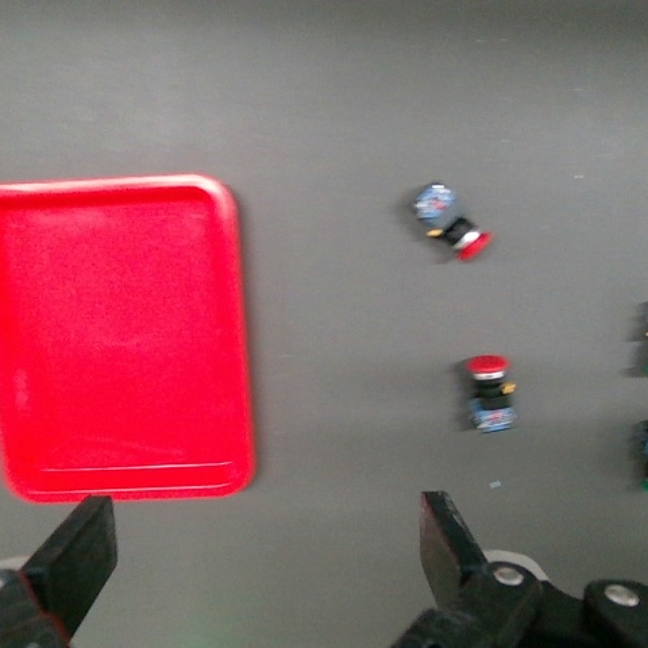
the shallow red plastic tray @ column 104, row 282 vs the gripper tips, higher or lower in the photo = higher
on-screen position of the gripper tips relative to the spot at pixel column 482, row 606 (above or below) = above
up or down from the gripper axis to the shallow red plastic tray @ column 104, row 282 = up
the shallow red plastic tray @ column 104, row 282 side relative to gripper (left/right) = left
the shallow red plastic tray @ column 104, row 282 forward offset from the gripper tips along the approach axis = 38 centimeters
